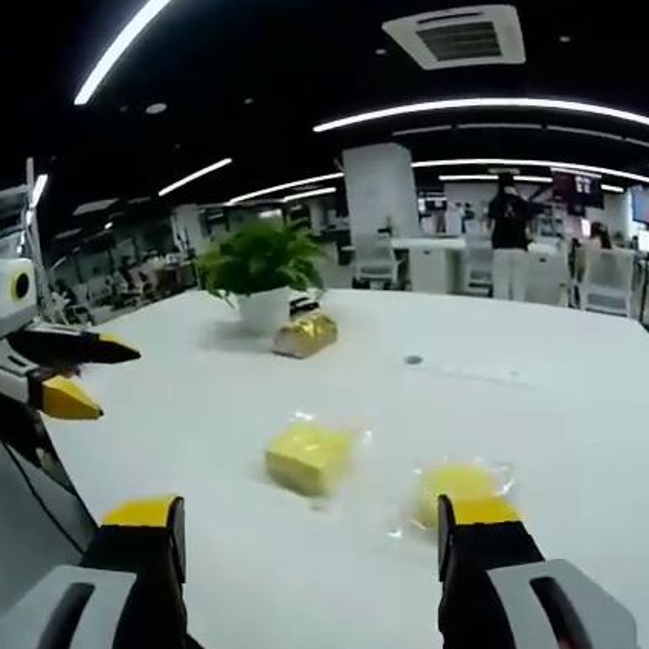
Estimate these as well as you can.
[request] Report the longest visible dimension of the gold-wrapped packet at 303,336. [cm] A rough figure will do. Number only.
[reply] 16
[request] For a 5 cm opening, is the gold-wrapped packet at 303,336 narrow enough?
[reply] No.
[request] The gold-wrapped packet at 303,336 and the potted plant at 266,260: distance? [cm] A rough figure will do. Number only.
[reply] 25
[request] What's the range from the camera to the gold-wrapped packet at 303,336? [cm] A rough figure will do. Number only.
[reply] 73
